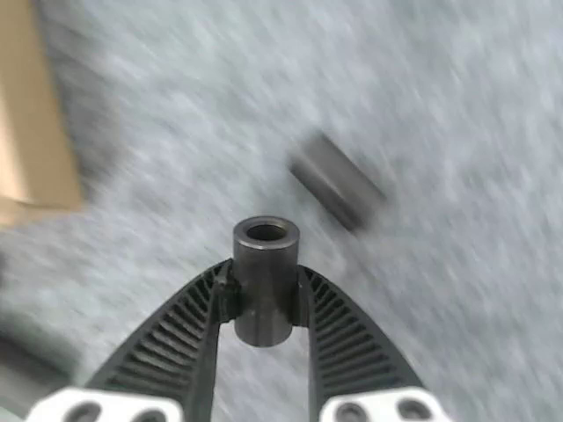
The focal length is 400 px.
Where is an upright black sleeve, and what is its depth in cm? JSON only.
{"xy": [265, 281], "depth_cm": 11.2}
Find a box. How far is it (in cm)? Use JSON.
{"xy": [35, 132], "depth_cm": 13.5}
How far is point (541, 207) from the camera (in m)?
0.15
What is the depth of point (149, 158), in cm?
16.0
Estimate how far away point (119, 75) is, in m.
0.16
